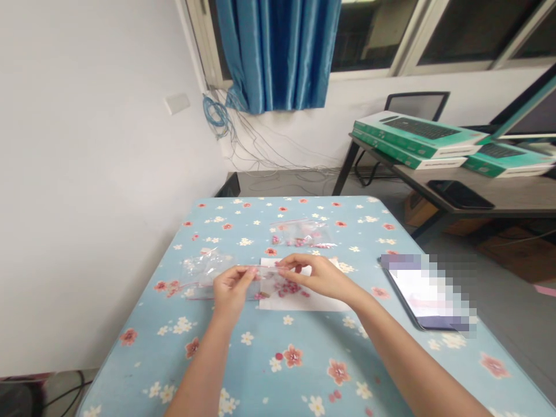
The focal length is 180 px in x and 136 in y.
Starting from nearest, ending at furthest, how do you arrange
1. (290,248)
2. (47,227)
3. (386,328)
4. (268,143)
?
(386,328) < (290,248) < (47,227) < (268,143)

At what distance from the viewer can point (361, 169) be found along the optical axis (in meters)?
2.085

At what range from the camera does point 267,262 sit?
0.411 m

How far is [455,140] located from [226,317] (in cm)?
86.8

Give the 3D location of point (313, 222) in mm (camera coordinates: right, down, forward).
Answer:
(94, 50, 518)

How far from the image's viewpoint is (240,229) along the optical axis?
498mm

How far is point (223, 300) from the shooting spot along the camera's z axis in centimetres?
27.1

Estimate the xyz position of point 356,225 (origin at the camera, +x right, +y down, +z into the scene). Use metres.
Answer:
(0.206, 0.060, 0.522)

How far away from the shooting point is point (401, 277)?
1.327 ft

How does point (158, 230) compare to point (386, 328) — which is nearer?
point (386, 328)

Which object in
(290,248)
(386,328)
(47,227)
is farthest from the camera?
(47,227)

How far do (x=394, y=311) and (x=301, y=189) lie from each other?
155.7cm

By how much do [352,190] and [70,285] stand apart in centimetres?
200.2

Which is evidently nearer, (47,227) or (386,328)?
(386,328)

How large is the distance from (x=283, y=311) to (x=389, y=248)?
30.3 centimetres

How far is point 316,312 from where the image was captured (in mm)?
335

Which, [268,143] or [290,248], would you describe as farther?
[268,143]

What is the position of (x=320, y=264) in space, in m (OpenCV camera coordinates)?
(0.063, 0.115, 0.292)

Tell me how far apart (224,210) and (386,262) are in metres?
0.444

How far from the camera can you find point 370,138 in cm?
89.3

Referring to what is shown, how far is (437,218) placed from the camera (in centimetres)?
55.2

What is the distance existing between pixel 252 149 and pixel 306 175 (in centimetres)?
68.5

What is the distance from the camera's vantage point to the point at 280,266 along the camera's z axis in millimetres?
324
